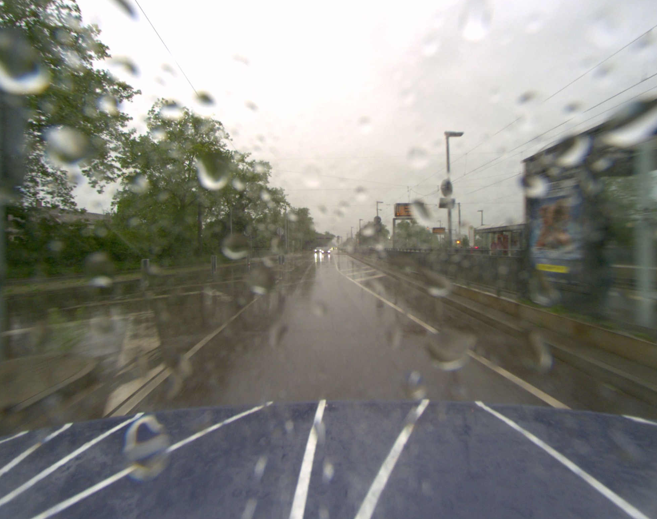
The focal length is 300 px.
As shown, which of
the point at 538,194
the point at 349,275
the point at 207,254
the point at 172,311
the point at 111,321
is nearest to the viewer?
the point at 538,194

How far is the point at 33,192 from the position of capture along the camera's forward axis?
724 inches

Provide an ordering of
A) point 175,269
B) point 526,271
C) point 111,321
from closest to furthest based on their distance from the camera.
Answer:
point 526,271 < point 111,321 < point 175,269

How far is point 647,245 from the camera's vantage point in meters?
3.42

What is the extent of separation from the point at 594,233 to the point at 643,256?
0.65m

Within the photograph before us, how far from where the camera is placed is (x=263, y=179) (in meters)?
39.3

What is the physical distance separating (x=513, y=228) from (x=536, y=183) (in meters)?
20.4

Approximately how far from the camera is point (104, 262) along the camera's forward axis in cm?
2154

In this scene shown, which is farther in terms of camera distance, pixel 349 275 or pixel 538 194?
pixel 349 275

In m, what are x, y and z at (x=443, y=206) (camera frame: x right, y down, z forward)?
(3.55, -1.67, 9.46)

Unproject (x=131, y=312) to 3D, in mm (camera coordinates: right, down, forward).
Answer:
(-5530, 1472, 8453)

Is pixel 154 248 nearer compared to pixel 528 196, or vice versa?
pixel 528 196

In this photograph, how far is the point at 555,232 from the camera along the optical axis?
4810 millimetres

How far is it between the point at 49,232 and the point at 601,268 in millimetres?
25884

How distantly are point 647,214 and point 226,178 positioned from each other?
26.5 metres

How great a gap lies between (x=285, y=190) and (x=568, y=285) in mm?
35346

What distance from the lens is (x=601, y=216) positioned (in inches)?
162

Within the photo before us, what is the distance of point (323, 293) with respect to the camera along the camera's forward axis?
10.6 metres

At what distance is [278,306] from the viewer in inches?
348

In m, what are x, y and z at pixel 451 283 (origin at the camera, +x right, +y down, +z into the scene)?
(3.73, 0.72, 9.45)

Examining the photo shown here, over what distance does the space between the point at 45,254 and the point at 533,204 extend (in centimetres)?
2407

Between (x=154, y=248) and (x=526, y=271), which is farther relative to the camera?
(x=154, y=248)

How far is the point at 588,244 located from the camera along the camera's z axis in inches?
165
